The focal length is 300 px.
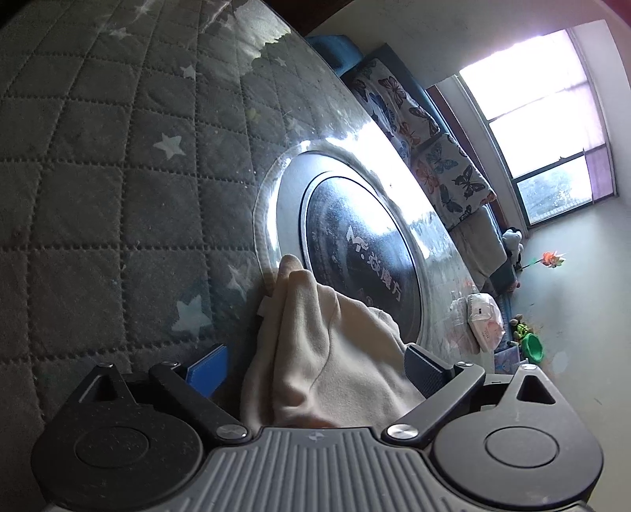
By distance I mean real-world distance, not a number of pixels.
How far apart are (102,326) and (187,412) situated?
86mm

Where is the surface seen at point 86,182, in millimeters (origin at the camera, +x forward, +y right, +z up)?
(120, -130, 53)

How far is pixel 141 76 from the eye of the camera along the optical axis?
160mm

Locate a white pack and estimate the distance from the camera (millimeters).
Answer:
[485, 323], 549 millimeters

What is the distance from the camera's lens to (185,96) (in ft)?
0.62

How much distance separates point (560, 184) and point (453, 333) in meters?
3.15

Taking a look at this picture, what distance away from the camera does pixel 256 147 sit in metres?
0.24

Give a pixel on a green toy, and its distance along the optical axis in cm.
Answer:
[530, 344], 188.7 cm

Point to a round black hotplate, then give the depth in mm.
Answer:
(355,252), 308 mm

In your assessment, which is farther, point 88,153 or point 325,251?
point 325,251

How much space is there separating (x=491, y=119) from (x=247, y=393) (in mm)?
2960

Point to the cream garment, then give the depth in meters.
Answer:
(327,354), 0.193 meters

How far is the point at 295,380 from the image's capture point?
6.34 inches

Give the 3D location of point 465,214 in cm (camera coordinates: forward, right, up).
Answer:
(188.0, 106.7, 45.5)

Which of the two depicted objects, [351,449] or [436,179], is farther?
[436,179]

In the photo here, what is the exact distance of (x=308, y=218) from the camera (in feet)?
0.87

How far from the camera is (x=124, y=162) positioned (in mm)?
141

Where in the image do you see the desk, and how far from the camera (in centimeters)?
(98,165), 12.8 centimeters

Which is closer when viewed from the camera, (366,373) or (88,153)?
(88,153)

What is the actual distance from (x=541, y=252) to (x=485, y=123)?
143.9cm

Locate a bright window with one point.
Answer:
(544, 114)

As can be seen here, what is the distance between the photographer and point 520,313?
7.334 feet

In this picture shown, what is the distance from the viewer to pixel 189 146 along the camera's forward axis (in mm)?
183
